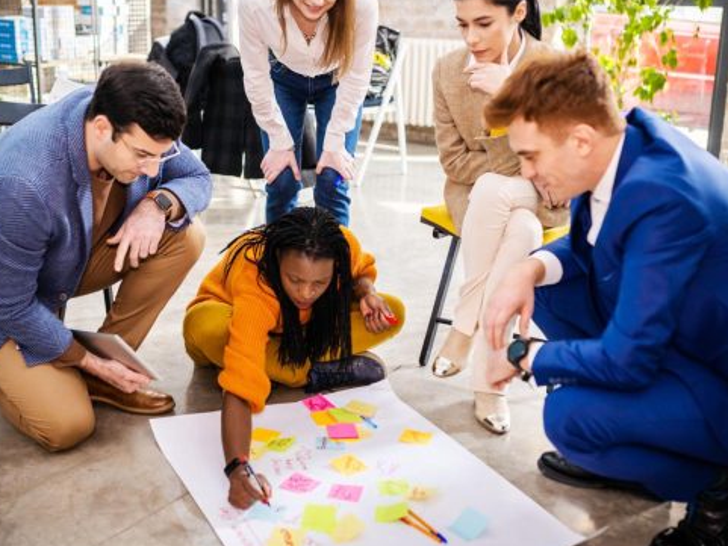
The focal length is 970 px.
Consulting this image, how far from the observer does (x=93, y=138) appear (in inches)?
85.0

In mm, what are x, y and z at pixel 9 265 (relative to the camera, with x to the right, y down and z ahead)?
(-769, -16, 2075)

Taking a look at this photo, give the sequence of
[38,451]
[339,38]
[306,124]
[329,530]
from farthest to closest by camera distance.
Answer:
[306,124] → [339,38] → [38,451] → [329,530]

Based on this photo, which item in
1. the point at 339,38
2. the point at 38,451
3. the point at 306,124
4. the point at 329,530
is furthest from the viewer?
the point at 306,124

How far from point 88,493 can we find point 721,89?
4634 mm

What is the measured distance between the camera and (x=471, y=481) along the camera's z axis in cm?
211

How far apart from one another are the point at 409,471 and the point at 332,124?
1.30 m

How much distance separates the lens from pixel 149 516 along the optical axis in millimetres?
2006

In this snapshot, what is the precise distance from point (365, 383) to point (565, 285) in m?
0.71

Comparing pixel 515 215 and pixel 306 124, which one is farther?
pixel 306 124

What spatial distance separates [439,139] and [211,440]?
107 centimetres

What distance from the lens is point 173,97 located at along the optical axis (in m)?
2.09

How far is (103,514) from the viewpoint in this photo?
2.01m

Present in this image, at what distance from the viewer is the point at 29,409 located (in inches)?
88.0

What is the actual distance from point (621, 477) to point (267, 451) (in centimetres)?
78

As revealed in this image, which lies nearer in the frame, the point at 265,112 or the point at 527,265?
the point at 527,265

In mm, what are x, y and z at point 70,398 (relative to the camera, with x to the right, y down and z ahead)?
(-693, 296, 2267)

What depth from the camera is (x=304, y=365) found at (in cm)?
256

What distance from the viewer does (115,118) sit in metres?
2.08

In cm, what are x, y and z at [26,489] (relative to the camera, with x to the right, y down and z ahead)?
(-74, 47, 210)

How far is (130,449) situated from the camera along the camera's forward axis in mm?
2292

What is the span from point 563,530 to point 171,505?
811 millimetres

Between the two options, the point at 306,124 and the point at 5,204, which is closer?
the point at 5,204
